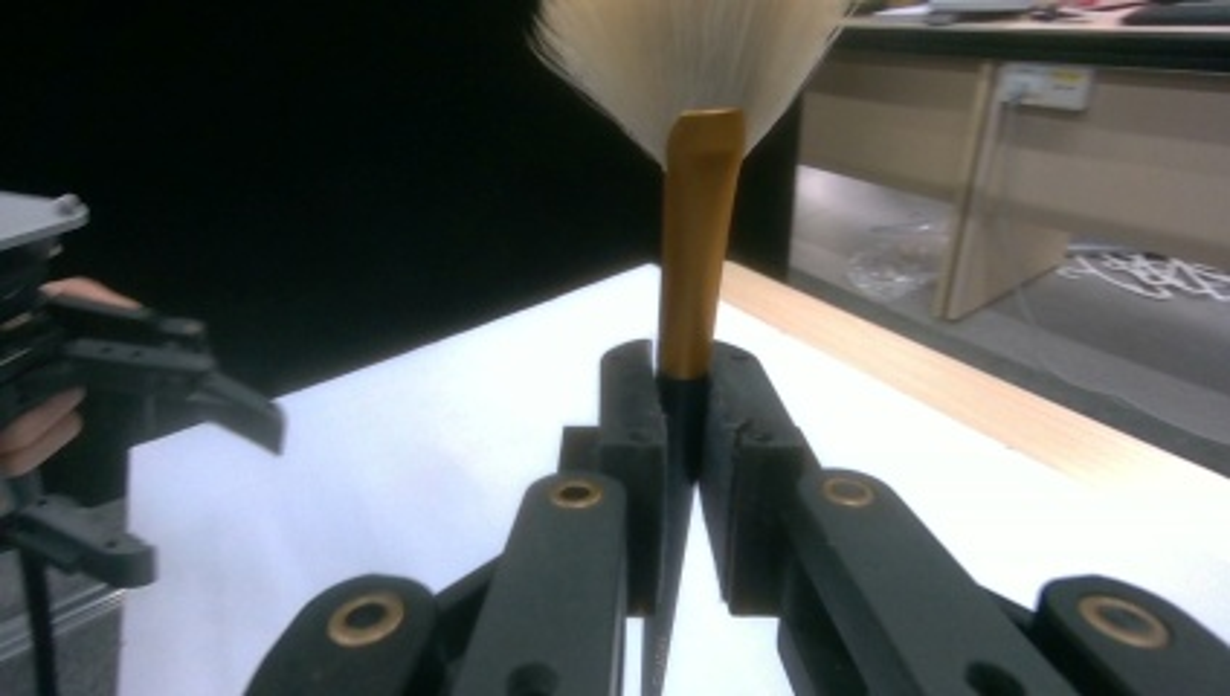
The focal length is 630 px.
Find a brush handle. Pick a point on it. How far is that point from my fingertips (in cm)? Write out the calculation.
Where the fingertips would meet: pixel (664, 385), depth ≈ 11.2 cm
Brush handle: pixel (712, 131), depth ≈ 7.5 cm
Forward = object depth - fingertip depth = 7.5 - 11.2 = -3.7 cm
Right of the fingertips ≈ 0.3 cm
Down from the fingertips ≈ -3.2 cm
Straight-line distance = √(forward² + right² + down²) = √((-3.7)² + 0.3² + (-3.2)²) = 4.9 cm
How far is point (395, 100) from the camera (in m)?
1.032
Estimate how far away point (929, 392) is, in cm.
49.1
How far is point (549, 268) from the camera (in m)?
1.360
